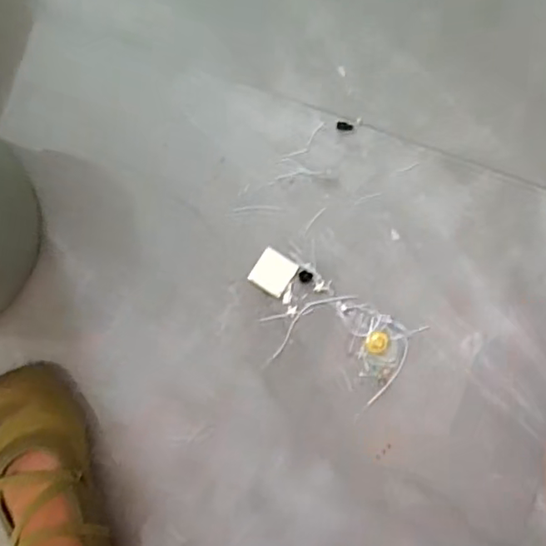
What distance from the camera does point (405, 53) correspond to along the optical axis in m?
0.544

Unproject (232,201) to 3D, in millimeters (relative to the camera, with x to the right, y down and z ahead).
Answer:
(-38, -67, 539)

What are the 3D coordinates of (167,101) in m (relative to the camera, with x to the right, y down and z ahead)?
(-0.098, -0.159, 0.534)

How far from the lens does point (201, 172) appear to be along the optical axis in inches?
21.30

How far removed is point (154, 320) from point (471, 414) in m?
0.306

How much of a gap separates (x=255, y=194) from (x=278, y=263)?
6.8cm

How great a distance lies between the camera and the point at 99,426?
1.735ft

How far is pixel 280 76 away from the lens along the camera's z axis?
21.14 inches

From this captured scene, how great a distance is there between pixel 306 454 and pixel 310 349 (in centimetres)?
9.7

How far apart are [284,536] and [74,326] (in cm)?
27.5

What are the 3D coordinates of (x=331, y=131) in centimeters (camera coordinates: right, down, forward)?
(5.5, -13.2, 53.6)

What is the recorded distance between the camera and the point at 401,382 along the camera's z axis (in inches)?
20.90

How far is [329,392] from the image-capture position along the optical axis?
53.2 cm

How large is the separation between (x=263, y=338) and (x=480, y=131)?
0.282 meters

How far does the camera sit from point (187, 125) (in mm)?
537

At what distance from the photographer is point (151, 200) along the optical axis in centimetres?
54.5

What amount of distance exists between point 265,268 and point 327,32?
9.05 inches

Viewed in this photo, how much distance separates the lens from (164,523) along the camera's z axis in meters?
0.529
